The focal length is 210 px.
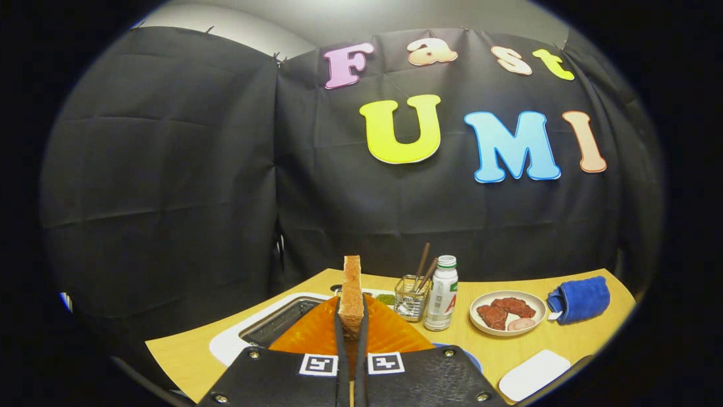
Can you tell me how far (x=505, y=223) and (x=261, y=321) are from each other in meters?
0.746

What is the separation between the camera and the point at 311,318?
0.101 metres

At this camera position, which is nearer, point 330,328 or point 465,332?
point 330,328

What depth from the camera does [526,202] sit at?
0.577 metres

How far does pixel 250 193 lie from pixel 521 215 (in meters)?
1.081

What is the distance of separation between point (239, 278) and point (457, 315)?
85.5 centimetres

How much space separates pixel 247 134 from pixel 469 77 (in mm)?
999

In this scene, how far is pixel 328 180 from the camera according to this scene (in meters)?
0.856

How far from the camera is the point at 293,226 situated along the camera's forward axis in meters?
0.950

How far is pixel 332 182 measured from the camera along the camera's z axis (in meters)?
0.849

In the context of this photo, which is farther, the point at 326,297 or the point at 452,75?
the point at 452,75

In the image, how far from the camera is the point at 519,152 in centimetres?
57.6

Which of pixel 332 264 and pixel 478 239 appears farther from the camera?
pixel 332 264

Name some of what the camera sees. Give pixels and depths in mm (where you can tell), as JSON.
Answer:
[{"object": "small bottle", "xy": [441, 293], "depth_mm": 367}, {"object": "toaster", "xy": [285, 318], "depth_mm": 258}, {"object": "rolled blue cloth", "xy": [580, 299]}, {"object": "wooden table", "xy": [190, 354]}]

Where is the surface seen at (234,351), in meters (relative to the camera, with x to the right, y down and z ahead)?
(-0.142, 0.190, 0.150)

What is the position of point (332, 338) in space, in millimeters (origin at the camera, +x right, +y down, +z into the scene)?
(-13, 72, 81)

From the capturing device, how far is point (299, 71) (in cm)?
92.9

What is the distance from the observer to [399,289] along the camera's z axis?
461mm
